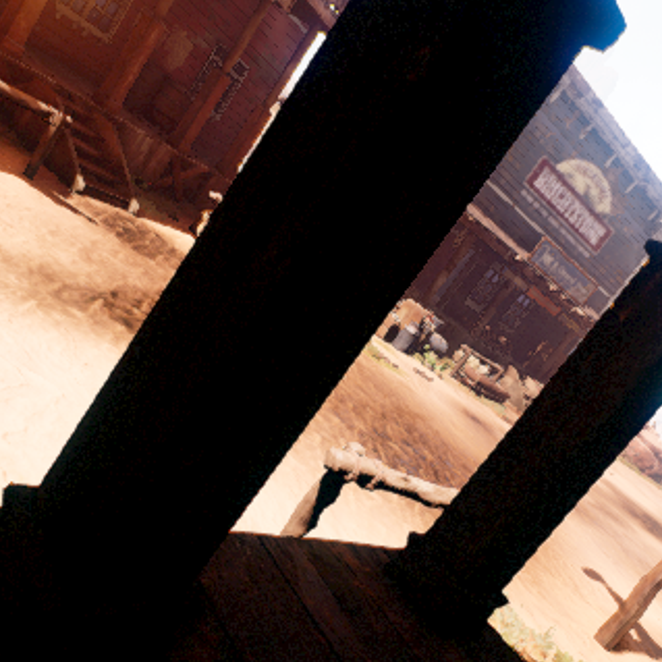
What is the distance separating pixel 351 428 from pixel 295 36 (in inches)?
532

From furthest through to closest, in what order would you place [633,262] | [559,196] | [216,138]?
[633,262] → [559,196] → [216,138]

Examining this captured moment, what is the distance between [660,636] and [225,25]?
15.1m

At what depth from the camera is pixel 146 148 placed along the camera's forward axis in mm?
12449

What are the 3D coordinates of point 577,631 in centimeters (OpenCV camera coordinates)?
(251, 307, 649)

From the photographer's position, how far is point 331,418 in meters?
7.69

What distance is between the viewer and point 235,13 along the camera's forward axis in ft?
52.7

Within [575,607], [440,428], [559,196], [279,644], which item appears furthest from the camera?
[559,196]

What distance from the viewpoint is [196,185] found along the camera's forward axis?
1446 cm

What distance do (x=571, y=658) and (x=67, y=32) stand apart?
13.6 meters

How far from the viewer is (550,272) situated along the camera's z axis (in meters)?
20.6

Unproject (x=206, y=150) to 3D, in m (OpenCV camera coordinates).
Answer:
(-3.25, -4.68, 17.91)

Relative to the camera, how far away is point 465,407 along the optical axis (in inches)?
571

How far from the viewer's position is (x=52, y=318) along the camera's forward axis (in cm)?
541

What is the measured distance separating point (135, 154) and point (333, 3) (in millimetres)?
4979

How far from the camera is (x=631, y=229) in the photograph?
24.3 metres

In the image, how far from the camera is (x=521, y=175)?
20.9 metres

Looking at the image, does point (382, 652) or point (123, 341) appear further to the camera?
point (123, 341)

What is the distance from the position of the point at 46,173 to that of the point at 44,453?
22.6 ft

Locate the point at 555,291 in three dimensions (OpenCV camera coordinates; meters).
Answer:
(7.29, -1.20, 21.46)

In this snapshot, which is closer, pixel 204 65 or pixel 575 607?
pixel 575 607

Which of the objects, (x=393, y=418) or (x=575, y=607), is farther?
(x=393, y=418)

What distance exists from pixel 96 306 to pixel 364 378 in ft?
17.6
